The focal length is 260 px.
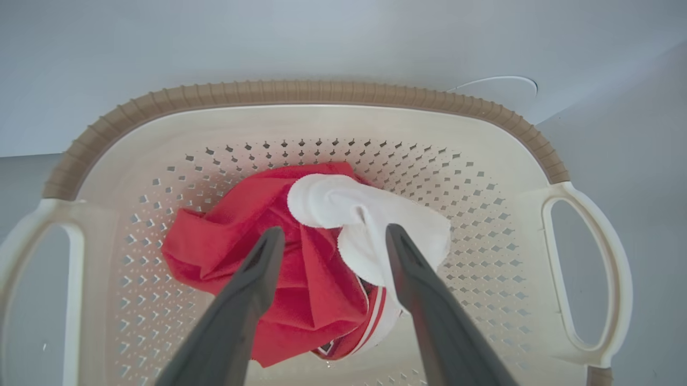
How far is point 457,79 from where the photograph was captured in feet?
0.699

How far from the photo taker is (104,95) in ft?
0.553

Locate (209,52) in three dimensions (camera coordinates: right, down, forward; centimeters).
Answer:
(-8.1, -9.3, 15.2)

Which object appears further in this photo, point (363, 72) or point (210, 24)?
point (363, 72)

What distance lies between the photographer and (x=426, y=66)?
7.57 inches

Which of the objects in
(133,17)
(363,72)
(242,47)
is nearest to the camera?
(133,17)

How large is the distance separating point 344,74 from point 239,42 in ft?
0.238

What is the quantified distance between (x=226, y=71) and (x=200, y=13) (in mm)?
42

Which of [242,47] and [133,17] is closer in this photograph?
[133,17]

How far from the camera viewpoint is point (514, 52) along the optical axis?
0.625 ft

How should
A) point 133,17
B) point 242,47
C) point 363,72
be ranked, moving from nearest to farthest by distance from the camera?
point 133,17 < point 242,47 < point 363,72

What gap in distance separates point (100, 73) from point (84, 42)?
0.96 inches

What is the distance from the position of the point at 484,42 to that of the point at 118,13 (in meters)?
0.218

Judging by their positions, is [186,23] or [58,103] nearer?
[186,23]

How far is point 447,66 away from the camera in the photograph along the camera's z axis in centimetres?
19.6

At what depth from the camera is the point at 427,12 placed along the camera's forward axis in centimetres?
14.8

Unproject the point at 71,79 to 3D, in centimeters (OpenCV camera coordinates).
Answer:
(-16.9, -7.9, 15.1)

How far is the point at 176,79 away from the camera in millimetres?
167

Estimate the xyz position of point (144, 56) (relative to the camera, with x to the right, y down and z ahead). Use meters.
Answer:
(-0.117, -0.089, 0.146)

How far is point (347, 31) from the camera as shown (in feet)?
0.504

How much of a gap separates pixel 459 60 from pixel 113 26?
0.216 metres

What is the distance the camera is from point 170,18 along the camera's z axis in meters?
0.128

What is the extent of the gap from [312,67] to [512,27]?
136 mm
